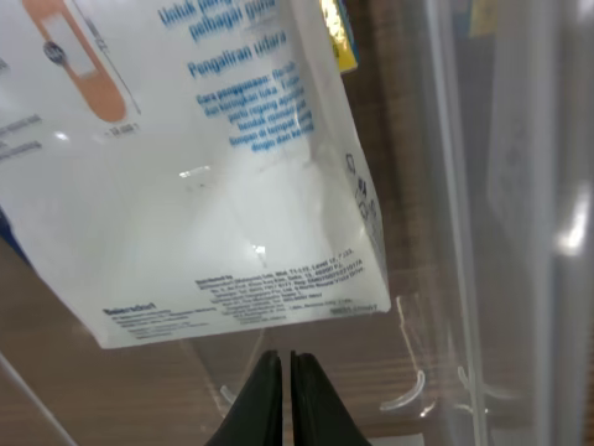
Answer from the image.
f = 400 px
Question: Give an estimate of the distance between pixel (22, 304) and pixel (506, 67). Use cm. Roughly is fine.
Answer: 23 centimetres

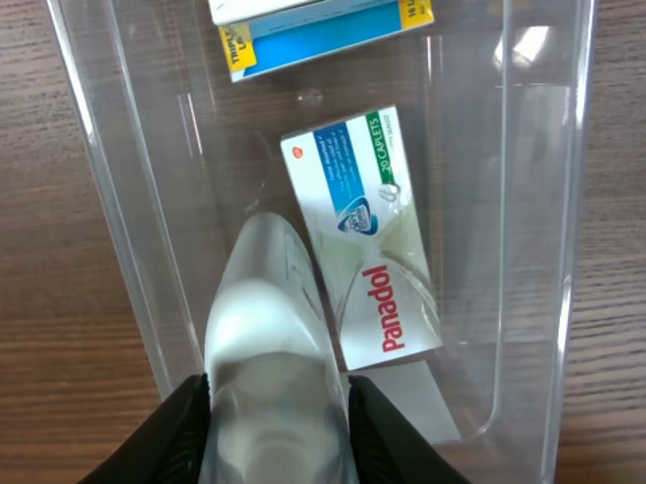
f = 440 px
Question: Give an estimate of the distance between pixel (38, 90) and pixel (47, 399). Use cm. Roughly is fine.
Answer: 19 centimetres

